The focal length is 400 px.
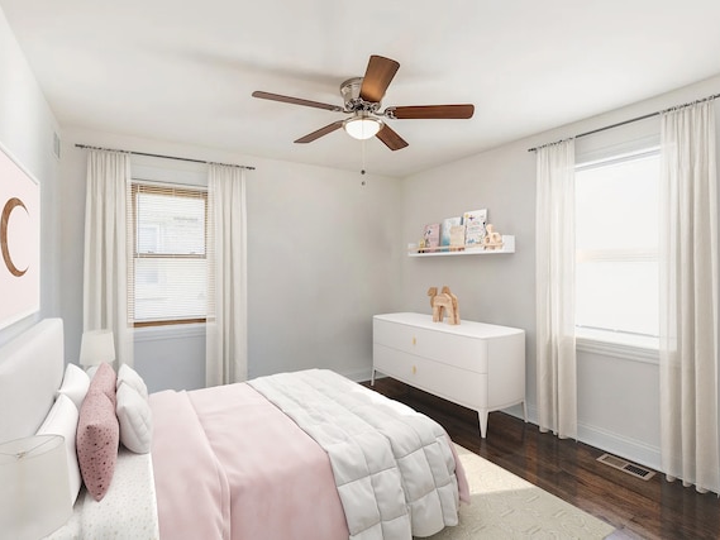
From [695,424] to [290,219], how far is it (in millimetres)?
3844

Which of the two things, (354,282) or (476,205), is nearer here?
(476,205)

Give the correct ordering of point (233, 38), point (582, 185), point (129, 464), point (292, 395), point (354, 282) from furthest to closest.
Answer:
point (354, 282) > point (582, 185) > point (292, 395) > point (233, 38) > point (129, 464)

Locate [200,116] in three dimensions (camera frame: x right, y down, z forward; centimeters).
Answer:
(-127, -122, 321)

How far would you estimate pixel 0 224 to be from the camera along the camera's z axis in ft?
5.57

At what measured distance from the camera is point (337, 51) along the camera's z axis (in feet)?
7.31

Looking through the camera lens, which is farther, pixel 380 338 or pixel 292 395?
pixel 380 338

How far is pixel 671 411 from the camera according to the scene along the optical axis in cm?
267

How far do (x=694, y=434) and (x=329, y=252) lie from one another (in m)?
3.58

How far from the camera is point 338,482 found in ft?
6.07

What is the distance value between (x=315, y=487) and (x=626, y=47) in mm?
2754

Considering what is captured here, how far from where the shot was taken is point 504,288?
154 inches

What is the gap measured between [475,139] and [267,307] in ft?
8.89

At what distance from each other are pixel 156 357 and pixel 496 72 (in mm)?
3710

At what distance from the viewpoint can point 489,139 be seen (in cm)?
373

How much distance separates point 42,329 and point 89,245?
1.61 metres

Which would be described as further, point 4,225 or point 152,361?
point 152,361

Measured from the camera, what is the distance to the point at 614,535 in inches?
83.6

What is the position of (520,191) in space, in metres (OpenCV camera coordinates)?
(1.49, -0.73, 3.75)

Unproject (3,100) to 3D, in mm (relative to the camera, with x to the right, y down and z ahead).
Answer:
(-1632, -776, 1843)

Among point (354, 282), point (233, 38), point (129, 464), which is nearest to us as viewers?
point (129, 464)

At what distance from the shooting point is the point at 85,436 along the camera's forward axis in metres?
1.49

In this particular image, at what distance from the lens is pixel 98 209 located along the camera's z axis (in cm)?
348
